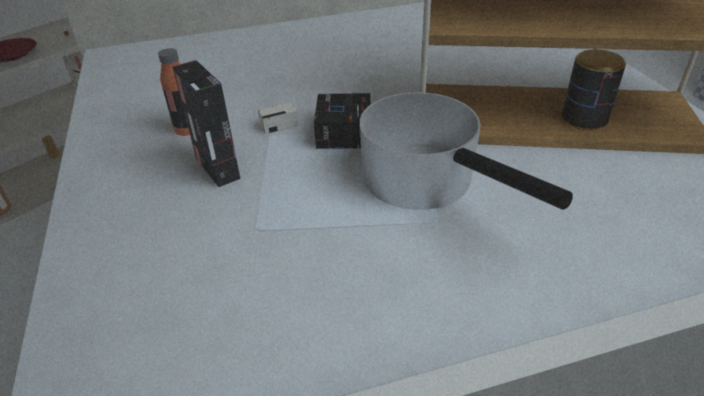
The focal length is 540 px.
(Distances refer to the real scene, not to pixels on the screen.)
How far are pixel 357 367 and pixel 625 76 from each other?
82.8cm

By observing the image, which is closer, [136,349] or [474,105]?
[136,349]

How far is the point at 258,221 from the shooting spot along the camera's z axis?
0.760 metres

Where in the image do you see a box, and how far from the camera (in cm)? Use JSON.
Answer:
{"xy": [278, 118], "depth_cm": 93.0}

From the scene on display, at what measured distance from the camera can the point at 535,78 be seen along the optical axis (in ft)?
3.497

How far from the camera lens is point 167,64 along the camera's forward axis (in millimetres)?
869

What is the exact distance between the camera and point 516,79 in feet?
3.489

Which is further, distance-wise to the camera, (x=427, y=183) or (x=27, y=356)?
(x=427, y=183)

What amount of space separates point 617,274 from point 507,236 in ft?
0.454

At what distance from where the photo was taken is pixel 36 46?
71.27 inches

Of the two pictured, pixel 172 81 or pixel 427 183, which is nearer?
pixel 427 183

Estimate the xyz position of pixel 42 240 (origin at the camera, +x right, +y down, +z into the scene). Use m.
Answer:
(-1.020, 0.141, 1.789)

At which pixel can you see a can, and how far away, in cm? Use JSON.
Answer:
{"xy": [592, 89], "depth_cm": 83.6}

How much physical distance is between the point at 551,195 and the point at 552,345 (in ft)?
0.978

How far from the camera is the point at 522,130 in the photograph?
2.924 feet

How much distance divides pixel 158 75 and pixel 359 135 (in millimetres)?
510

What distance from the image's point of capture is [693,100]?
2.353 metres

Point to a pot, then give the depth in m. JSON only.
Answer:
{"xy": [433, 172], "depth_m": 0.726}

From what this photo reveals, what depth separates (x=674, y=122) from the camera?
89.5 cm

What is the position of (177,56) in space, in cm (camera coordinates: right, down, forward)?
(-28.0, -22.6, 87.1)
